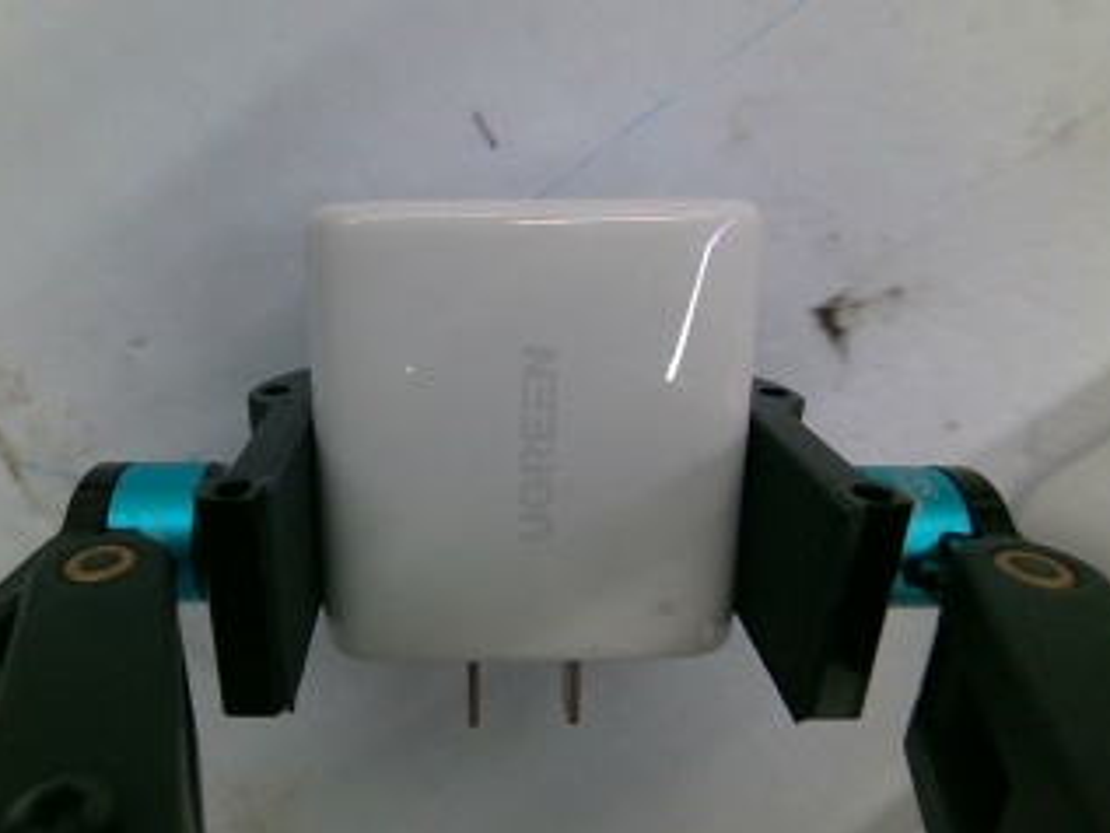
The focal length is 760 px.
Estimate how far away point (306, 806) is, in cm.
12.6
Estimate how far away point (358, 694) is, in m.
0.12
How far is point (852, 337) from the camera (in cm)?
11.2
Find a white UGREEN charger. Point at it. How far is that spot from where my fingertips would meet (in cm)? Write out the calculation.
Where the fingertips would meet: at (517, 463), depth ≈ 11.2 cm
White UGREEN charger: at (533, 323), depth ≈ 7.9 cm
Ahead = object depth − fingertip depth = 7.9 − 11.2 = -3.3 cm
Right of the fingertips ≈ -0.1 cm
Down from the fingertips ≈ -1.7 cm
Distance = √(ahead² + right² + down²) = √((-3.3)² + (-0.1)² + (-1.7)²) = 3.7 cm
